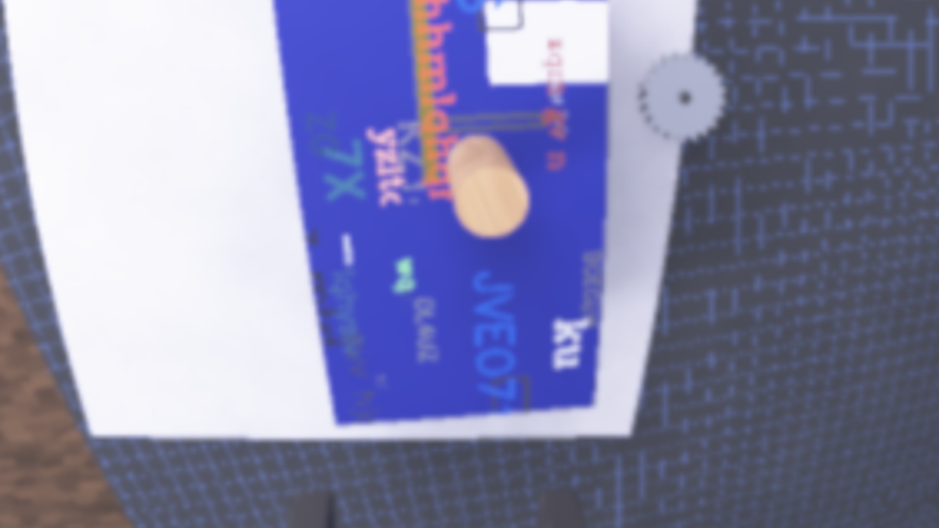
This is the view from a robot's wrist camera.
<question>Can you tell me how I should move the hand, sideways, vertically and forward or back, to get to the cylinder?
A) 20 millimetres to the right, then 32 millimetres down, then 115 millimetres forward B) 20 millimetres to the right, then 32 millimetres up, then 115 millimetres forward</question>
<answer>B</answer>
<question>how much do we shift the wrist sideways to center the fingers on the gear
A) 133 millimetres to the left B) 133 millimetres to the right</question>
<answer>B</answer>
<question>What is the separation between the fingertips and the box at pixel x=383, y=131?
A) 282 millimetres B) 473 millimetres C) 796 millimetres D) 167 millimetres</question>
<answer>D</answer>
<question>What's the sideways correction so the jaws line up with pixel x=552, y=436?
A) 91 millimetres to the right B) 91 millimetres to the left</question>
<answer>A</answer>
<question>Based on this wrist cam shot, is pixel x=814, y=101 left of where the TCP is now?
A) No B) Yes</question>
<answer>A</answer>
<question>How far must I push the gripper forward so the fingertips line up with the gear?
A) 253 millimetres B) 1205 millimetres C) 552 millimetres D) 2631 millimetres</question>
<answer>A</answer>
